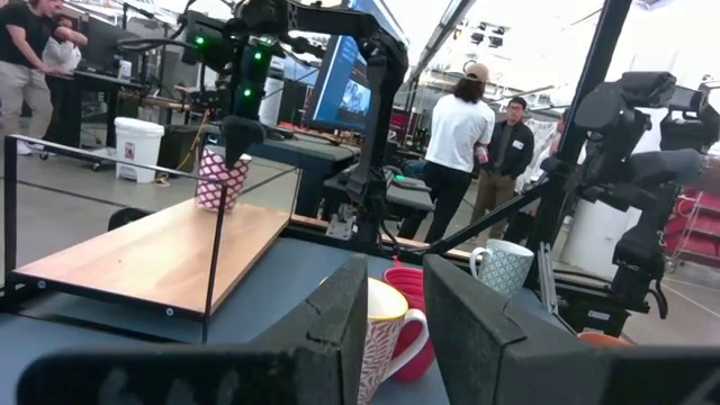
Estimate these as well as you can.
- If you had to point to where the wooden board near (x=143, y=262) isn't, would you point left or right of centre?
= right
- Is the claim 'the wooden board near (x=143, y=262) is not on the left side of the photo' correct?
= no
